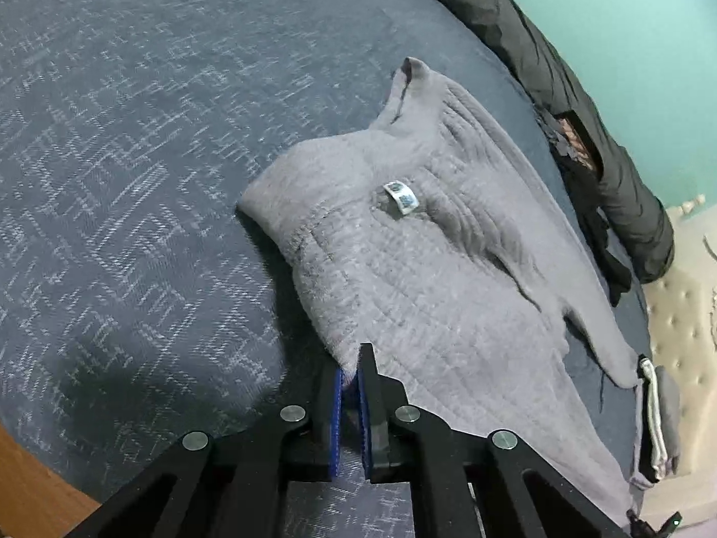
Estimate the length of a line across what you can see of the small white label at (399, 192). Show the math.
Actual size ≈ 2.2 cm
Endpoints: (392, 181), (412, 211)
Size in pixels = sqrt((412 - 392)^2 + (211 - 181)^2) = 36 px
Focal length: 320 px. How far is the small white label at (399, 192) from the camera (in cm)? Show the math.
Distance from the camera = focal length * actual size / size in pixels = 320 * 2.2 / 36 = 19.6 cm
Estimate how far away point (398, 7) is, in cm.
45.1
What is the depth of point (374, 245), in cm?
16.8
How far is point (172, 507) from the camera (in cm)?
4.2
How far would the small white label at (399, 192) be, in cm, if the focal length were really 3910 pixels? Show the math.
Distance from the camera = focal length * actual size / size in pixels = 3910 * 2.2 / 36 = 238.9 cm
